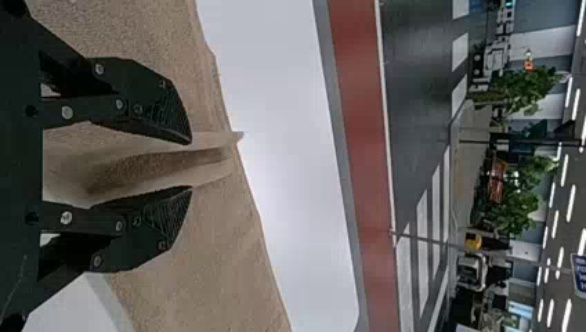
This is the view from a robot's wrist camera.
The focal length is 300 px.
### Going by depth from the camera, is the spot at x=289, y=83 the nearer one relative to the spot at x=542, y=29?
yes

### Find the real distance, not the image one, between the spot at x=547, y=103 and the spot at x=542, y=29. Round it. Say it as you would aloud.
two hundred ninety-six centimetres

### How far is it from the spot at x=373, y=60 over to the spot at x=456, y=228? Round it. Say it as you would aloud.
six hundred five centimetres

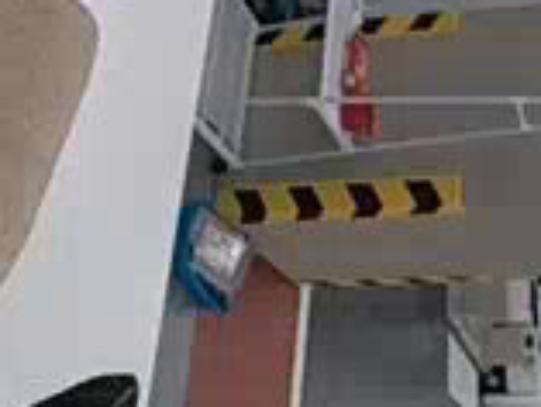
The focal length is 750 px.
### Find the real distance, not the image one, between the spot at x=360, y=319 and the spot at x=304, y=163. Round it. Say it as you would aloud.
one hundred eighty-seven centimetres

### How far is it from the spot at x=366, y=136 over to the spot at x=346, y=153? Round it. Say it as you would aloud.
nine centimetres

